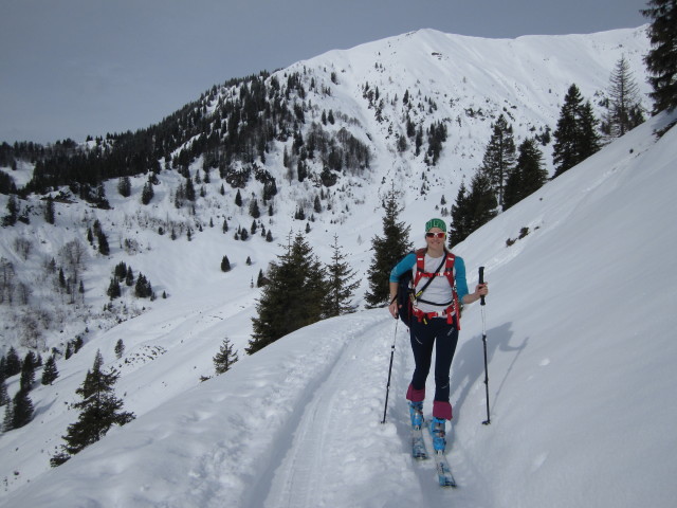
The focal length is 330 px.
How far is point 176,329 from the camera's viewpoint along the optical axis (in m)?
56.4

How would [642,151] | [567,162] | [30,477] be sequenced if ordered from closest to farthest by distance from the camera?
[642,151]
[30,477]
[567,162]

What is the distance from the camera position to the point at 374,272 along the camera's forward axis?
90.6 ft

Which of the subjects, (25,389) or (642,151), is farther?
(25,389)

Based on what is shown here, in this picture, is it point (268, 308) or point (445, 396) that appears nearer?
point (445, 396)

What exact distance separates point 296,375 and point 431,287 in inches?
178

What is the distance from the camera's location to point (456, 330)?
14.4 ft

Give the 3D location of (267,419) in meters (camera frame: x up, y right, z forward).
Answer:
(-2.71, -1.17, 5.37)

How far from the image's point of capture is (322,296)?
2762cm

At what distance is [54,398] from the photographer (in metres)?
50.6

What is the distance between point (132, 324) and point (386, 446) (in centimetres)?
7823

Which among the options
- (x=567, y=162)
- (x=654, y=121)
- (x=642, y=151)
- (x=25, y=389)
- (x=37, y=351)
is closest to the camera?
(x=642, y=151)

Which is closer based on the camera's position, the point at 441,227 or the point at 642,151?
the point at 441,227

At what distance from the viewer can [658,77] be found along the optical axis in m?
17.5

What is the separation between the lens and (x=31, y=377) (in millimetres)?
63594

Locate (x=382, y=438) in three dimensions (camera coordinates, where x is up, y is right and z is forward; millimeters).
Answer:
(-2595, 617, 4602)

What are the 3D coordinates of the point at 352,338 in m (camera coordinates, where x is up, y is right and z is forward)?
(-3.04, 0.52, 11.83)

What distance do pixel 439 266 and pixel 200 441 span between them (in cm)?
388

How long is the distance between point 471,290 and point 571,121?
1260 inches

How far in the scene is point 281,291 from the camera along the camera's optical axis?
2222cm

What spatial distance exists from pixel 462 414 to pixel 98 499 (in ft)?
14.8

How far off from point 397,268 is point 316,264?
77.0ft

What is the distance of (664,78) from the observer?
17.2 m
